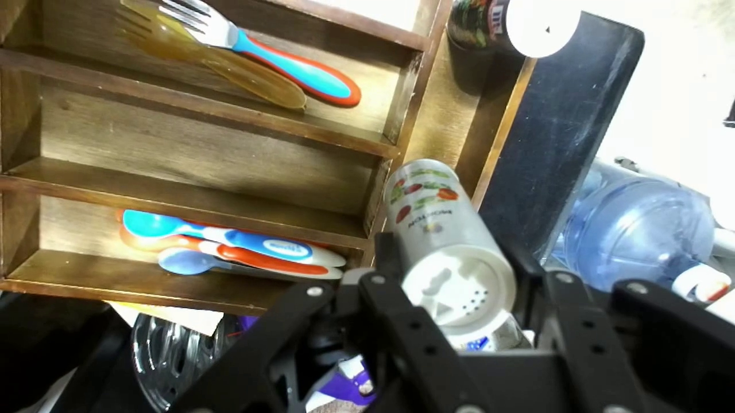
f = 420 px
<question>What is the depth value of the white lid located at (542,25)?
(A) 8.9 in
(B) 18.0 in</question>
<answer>A</answer>
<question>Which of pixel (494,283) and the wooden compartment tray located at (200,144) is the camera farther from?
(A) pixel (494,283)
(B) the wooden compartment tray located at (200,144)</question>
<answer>B</answer>
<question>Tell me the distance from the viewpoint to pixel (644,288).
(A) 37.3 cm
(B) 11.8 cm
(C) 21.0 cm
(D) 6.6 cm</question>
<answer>B</answer>
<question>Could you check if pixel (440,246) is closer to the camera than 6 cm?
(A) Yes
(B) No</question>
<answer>B</answer>
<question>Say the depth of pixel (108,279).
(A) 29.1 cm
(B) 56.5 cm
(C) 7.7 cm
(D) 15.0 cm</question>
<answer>A</answer>
